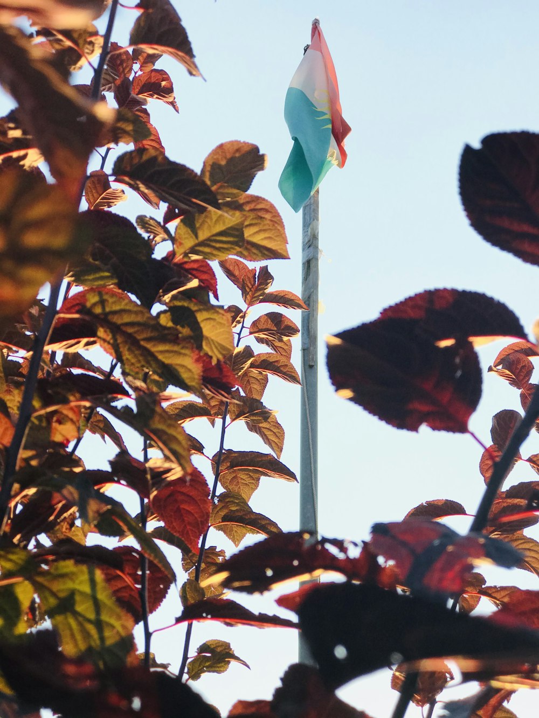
### Judging by the image, how wide do you think the backlit leaf located at (405, 376) is? A rough figure will do. Write numbers in words.
forty millimetres

### Before I go further, how long is the dark silhouetted leaf located at (295, 562)? A rough figure will do. Write numbers in words.
seventy millimetres

### Any idea how far the backlit leaf located at (405, 376) is from the dark silhouetted leaf located at (295, 562)? A rough figure will do. Write numbers in words.
ninety-one millimetres

### The backlit leaf located at (405, 376) — depth? A rough figure will do. Write numbers in words.
four hundred thirty-one millimetres

